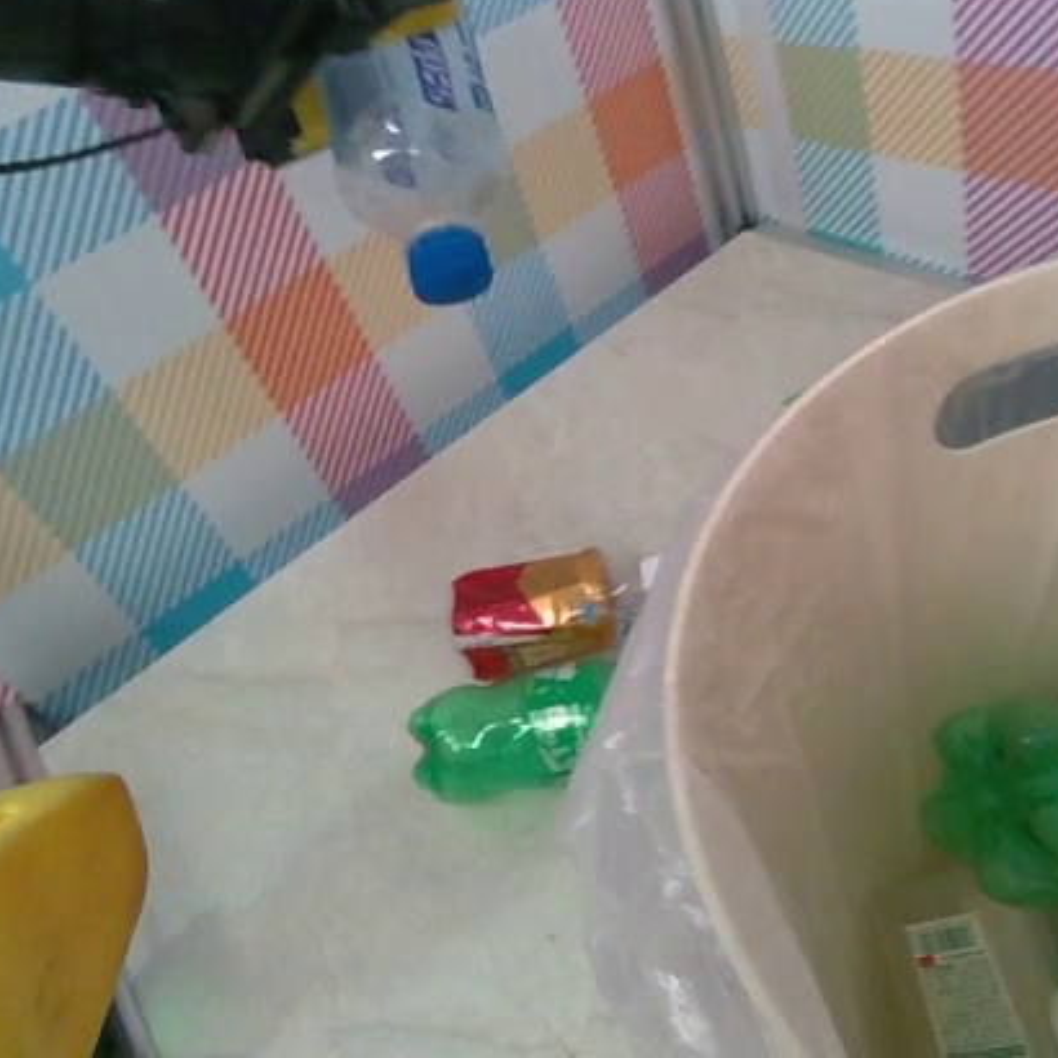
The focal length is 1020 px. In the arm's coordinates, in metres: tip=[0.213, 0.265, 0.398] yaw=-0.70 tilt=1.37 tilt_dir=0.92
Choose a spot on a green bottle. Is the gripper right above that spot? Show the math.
Green bottle: pixel (1046, 801)
Where the gripper would land: below the image
Gap right in the image: about 0.073 m
Gap up in the image: about 0.120 m
Image right, in the arm's axes = (cos(yaw), sin(yaw)) = (cos(-0.70), sin(-0.70)) = (0.765, -0.644)
Image up, in the arm's axes = (-sin(yaw), cos(yaw)) = (0.644, 0.765)
Move = gap right * image right + gap up * image up = 0.073 * (0.765, -0.644) + 0.120 * (0.644, 0.765) = (0.133, 0.045) m
Target = tip + move = (0.213, 0.265) + (0.133, 0.045) = (0.346, 0.310) m
Length of the move = sqrt(0.133^2 + 0.045^2) = 0.140 m
Lined up (within 0.02 m)? 0.140 >= 0.02, so no
